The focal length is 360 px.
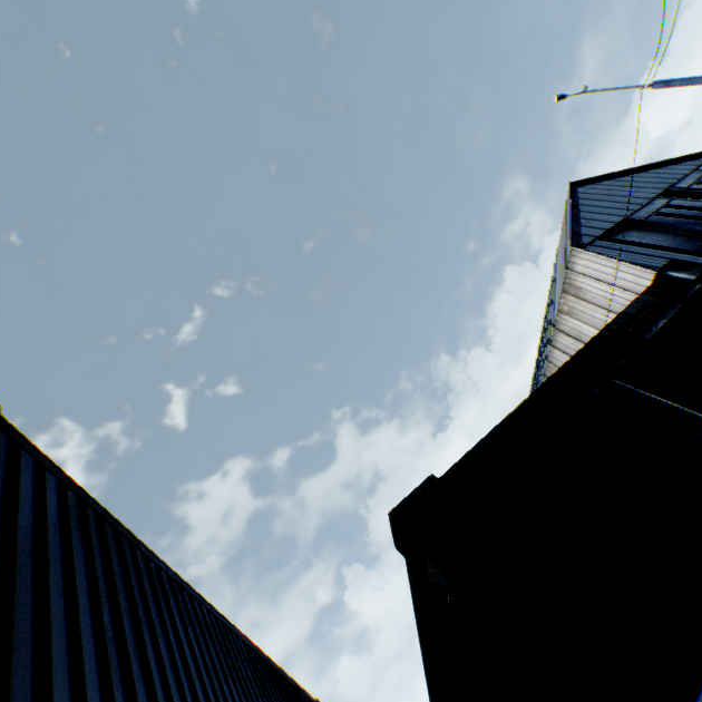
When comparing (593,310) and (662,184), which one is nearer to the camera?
(593,310)

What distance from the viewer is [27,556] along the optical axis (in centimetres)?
226

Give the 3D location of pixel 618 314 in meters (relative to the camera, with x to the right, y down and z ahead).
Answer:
(1.63, -0.22, 2.18)

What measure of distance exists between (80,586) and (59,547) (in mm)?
328

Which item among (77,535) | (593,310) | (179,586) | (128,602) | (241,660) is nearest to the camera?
(77,535)

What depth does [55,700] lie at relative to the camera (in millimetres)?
1827

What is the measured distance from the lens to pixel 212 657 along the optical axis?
4299 millimetres

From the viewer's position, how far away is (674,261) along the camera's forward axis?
238 centimetres

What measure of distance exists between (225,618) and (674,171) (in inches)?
1604

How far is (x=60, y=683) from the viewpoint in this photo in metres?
1.92

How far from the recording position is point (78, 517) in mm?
3180

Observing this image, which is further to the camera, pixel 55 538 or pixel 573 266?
pixel 573 266

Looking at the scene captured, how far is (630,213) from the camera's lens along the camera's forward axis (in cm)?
2335

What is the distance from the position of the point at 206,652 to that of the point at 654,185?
1464 inches

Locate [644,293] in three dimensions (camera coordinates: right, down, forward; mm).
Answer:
(1886, -368, 2302)

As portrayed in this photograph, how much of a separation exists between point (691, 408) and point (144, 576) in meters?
4.82

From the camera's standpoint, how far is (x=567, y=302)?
74.0ft

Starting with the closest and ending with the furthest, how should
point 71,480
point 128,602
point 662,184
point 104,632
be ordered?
point 104,632 → point 128,602 → point 71,480 → point 662,184

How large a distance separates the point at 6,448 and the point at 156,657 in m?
2.18

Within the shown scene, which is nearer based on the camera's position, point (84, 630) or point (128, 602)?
point (84, 630)

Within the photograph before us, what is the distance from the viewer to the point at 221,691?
393cm

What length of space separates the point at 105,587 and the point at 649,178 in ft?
129

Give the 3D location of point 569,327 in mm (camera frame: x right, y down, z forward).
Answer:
(14144, -1543, 23108)
